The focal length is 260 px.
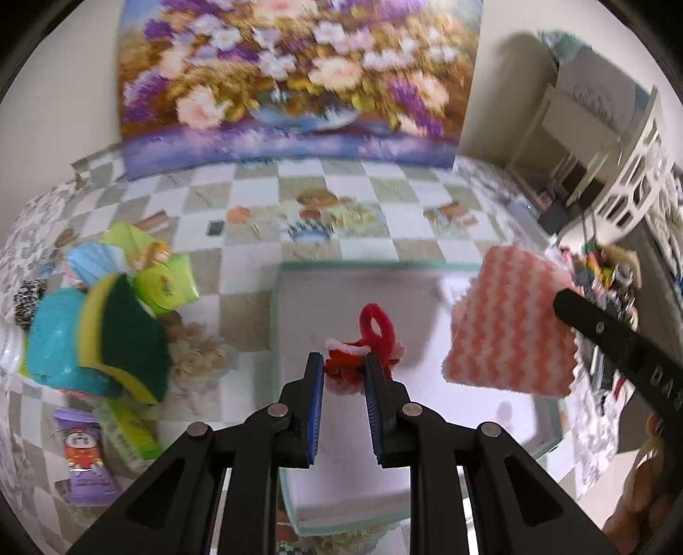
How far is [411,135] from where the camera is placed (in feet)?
1.228

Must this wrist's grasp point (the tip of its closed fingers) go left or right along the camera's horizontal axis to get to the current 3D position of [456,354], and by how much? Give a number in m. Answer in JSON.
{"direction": "right", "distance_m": 0.082}

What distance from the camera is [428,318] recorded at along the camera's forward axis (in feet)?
0.869

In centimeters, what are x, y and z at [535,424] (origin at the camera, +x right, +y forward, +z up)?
(23.3, 21.8, -15.7)

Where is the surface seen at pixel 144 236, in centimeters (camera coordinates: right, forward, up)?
(-23.9, 24.9, 6.9)

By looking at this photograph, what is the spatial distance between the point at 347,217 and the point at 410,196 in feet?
0.379

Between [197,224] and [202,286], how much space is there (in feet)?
0.301

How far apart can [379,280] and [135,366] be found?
243 millimetres

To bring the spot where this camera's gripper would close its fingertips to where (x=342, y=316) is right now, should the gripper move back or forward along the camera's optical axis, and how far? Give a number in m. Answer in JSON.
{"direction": "forward", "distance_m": 0.120}

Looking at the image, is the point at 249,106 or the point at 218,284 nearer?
the point at 218,284

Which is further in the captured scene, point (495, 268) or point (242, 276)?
point (242, 276)

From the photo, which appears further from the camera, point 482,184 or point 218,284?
point 482,184

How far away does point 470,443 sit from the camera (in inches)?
2.63

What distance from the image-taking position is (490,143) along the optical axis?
47.9cm

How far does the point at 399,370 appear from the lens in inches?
9.14

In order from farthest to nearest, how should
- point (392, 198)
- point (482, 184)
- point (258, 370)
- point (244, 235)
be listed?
1. point (482, 184)
2. point (392, 198)
3. point (244, 235)
4. point (258, 370)

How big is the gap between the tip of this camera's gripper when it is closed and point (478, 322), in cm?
10.3

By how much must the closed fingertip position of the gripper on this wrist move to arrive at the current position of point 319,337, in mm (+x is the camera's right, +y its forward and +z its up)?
(-19, 107, -5)

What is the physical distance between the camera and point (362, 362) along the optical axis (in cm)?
12.6

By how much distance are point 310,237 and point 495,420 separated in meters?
0.292

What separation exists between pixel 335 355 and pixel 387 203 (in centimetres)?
27.6

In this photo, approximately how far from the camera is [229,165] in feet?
1.130

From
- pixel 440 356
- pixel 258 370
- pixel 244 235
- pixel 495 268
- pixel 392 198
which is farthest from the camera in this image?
pixel 392 198

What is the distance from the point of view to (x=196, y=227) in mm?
279

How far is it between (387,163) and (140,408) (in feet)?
1.569

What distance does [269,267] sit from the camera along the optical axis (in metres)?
0.268

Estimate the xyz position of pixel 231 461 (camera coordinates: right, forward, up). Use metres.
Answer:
(-0.035, 0.066, -0.054)
